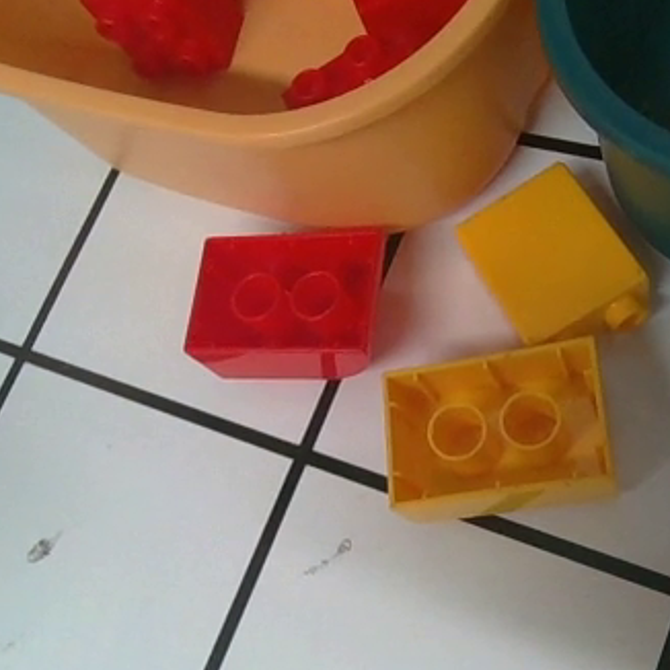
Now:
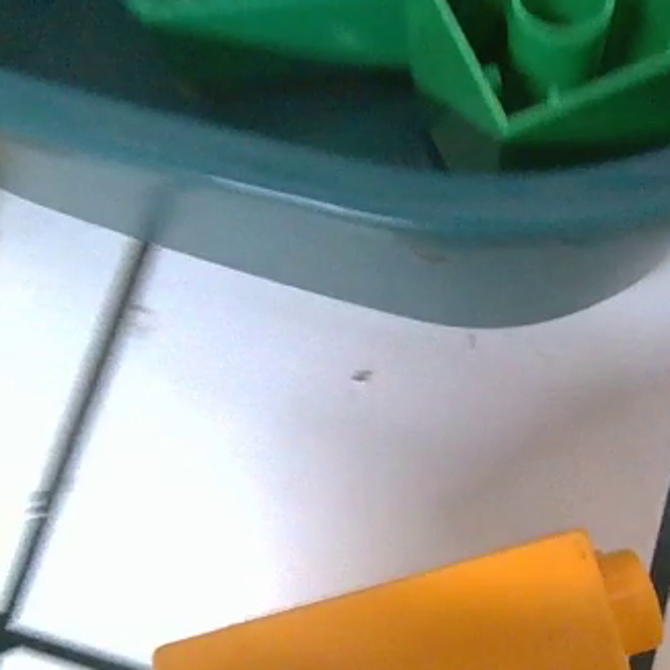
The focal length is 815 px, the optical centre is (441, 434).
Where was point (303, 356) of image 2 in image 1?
out of view
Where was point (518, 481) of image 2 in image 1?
out of view
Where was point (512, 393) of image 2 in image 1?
out of view
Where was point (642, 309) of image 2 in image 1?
out of view
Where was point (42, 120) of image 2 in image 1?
out of view
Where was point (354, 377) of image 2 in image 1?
out of view
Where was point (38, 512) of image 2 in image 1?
out of view
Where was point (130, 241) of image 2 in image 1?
out of view
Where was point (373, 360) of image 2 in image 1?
out of view
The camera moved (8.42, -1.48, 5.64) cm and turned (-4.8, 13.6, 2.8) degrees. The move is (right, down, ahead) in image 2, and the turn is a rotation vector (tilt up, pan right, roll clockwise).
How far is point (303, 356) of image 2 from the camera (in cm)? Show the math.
In image 1: out of view, so can't triangulate
Depth: about 13.7 cm
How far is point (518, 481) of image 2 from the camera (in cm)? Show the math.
In image 1: out of view, so can't triangulate
Depth: about 13.2 cm
